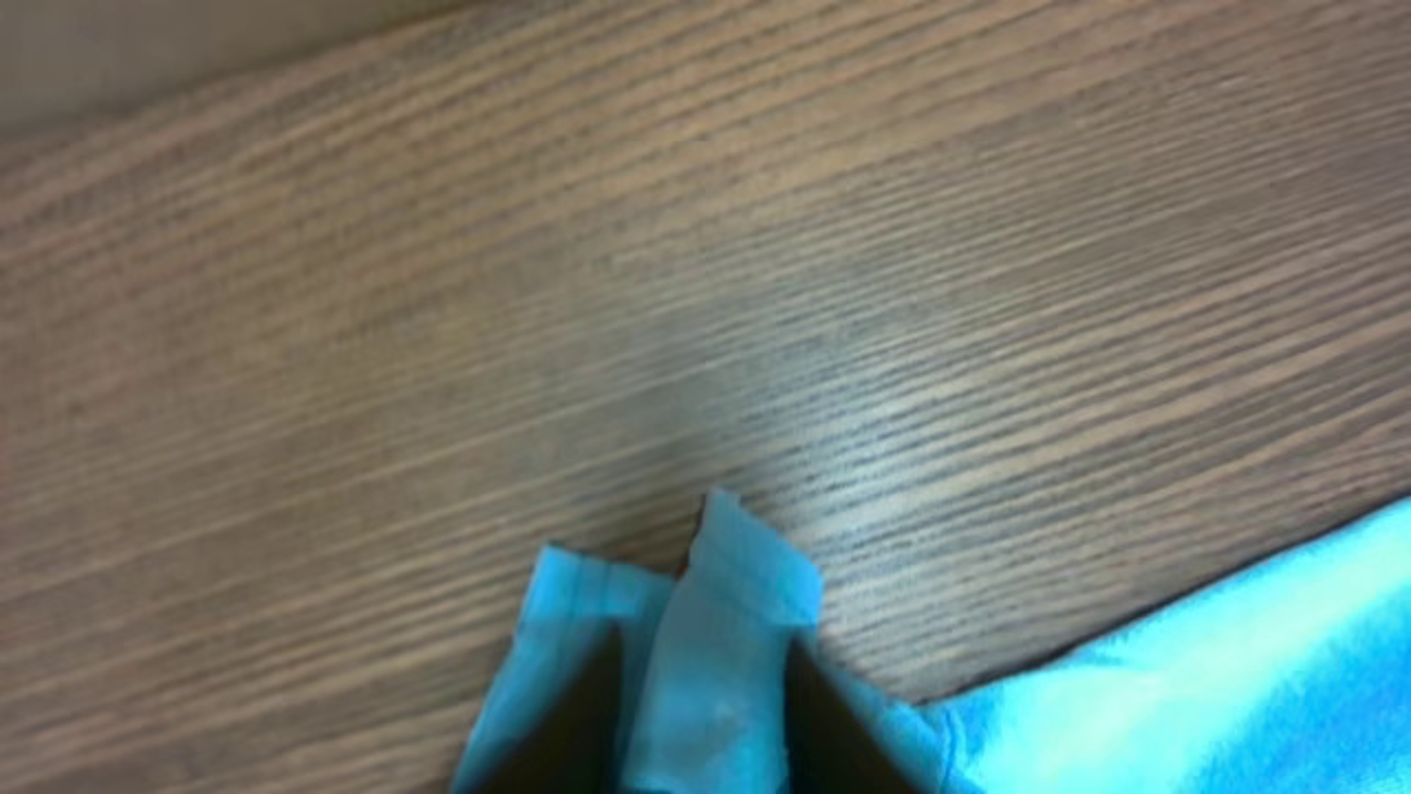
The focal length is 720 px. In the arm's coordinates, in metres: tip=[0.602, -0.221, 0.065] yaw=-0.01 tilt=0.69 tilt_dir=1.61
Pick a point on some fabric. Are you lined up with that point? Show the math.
Fabric: pixel (1242, 695)
Where the gripper would land if lowered straight down: (715, 618)
Offset right in the image: about 0.108 m
Offset up in the image: about -0.014 m
Image right, in the arm's axes = (cos(yaw), sin(yaw)) = (cos(-0.01), sin(-0.01)) = (1.000, -0.010)
Image up, in the arm's axes = (-sin(yaw), cos(yaw)) = (0.010, 1.000)
Move = offset right * image right + offset up * image up = 0.108 * (1.000, -0.010) + (-0.014) * (0.010, 1.000) = (0.108, -0.015) m
Goal = tip + move = (0.602, -0.221) + (0.108, -0.015) = (0.710, -0.236) m
Length of the move = sqrt(0.108^2 + (-0.015)^2) = 0.109 m
Lined up (within 0.02 m)? 0.109 >= 0.02, so no
